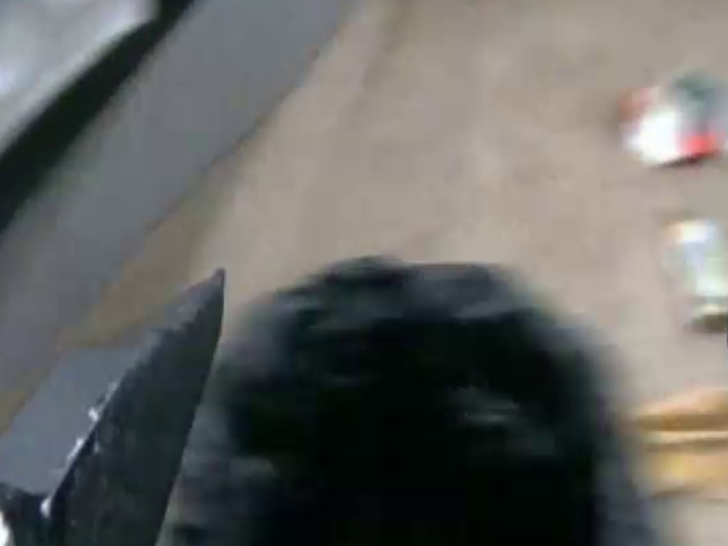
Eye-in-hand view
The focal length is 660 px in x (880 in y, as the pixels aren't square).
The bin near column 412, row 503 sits 458 mm from the camera.
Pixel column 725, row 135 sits 1042 mm from the camera.
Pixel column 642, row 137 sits 1060 mm from the camera.
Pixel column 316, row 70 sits 1159 mm from the camera.
